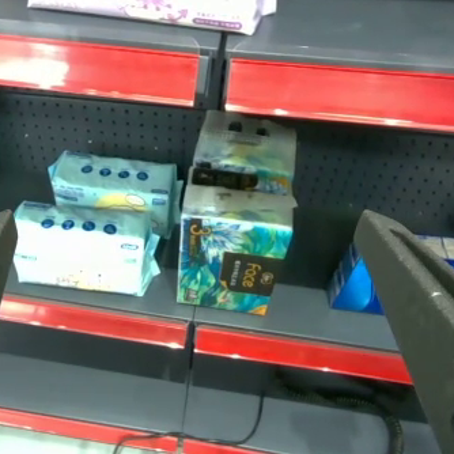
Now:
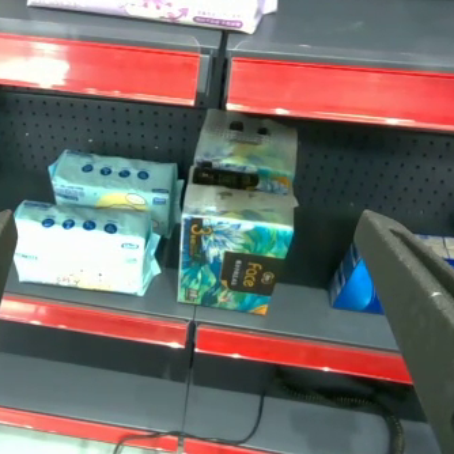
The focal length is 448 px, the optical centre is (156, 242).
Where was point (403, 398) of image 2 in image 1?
[402, 399]
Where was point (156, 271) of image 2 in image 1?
[156, 271]
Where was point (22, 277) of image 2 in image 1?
[21, 278]
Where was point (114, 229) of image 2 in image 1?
[114, 229]
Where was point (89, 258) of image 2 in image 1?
[88, 259]
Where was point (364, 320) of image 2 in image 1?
[364, 320]
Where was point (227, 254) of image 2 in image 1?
[226, 255]
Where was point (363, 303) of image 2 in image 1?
[362, 304]
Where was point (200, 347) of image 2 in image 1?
[199, 347]
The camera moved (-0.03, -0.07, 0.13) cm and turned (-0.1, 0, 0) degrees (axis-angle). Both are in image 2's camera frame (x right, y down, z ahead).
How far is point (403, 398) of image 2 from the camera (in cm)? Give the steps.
Match in image 1: (402, 399)
Lens distortion: small
Corrected for the turn = (402, 399) rotated by (0.1, 0, 0) degrees = (402, 398)
Disparity in x = 402 - 403 = -1 px, too small to triangulate
Depth by eye ≈ 90.2 cm
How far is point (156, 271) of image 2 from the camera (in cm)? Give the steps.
Match in image 1: (156, 271)
Lens distortion: small
Corrected for the turn = (156, 271) rotated by (0.1, 0, 0) degrees = (156, 270)
Disparity in y = 270 - 271 = -1 px, too small to triangulate
Depth by eye ≈ 67.4 cm
